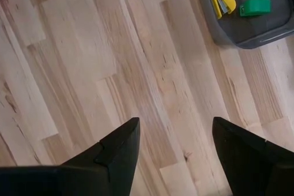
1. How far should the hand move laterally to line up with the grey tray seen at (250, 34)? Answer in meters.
0.121 m right
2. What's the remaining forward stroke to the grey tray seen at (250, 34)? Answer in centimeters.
19.1 cm
